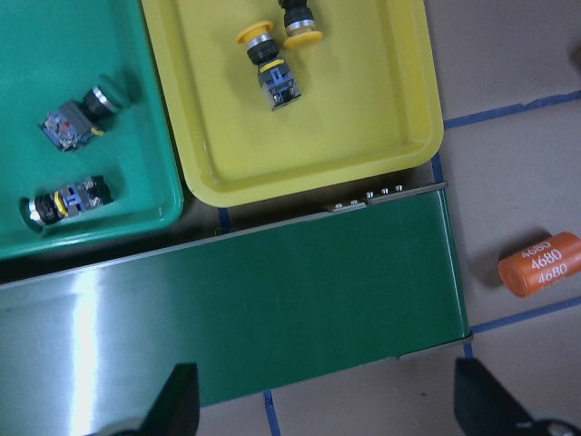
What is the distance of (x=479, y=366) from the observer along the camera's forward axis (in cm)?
13.8

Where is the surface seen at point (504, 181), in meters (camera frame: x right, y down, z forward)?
(0.234, -0.038, 0.470)

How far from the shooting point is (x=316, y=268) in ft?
1.278

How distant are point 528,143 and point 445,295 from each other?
207 millimetres

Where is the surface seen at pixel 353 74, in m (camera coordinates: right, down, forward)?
(0.060, -0.147, 0.436)

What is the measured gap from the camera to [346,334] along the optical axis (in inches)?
15.69

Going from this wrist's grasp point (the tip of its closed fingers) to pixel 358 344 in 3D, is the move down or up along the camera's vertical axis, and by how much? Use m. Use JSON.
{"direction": "down", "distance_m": 0.064}

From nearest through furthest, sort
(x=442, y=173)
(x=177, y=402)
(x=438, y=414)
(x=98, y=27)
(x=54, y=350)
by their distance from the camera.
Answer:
(x=177, y=402)
(x=54, y=350)
(x=98, y=27)
(x=442, y=173)
(x=438, y=414)

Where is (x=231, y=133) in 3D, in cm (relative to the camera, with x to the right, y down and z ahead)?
(-6.5, -8.3, 42.9)

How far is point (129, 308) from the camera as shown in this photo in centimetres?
37.5

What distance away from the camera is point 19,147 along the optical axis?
0.412 metres

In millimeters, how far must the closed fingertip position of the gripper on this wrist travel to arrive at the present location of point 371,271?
243

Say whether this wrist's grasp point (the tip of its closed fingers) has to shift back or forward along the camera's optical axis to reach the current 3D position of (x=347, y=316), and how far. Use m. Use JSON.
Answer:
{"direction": "forward", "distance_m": 0.237}

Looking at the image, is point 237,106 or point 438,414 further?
point 438,414

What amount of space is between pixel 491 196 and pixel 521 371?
0.216m

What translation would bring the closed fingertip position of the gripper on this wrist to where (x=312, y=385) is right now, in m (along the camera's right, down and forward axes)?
(0.008, 0.131, 0.312)

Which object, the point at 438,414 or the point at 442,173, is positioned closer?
the point at 442,173

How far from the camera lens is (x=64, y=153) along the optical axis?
16.40 inches

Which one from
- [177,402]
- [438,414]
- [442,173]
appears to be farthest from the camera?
[438,414]

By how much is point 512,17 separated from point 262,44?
0.905ft

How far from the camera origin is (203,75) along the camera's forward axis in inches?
16.53

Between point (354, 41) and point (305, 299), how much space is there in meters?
0.266

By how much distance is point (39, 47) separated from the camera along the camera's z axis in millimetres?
402

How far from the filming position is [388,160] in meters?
0.426

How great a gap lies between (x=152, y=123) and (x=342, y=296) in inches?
9.67

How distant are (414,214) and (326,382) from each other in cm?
21.9
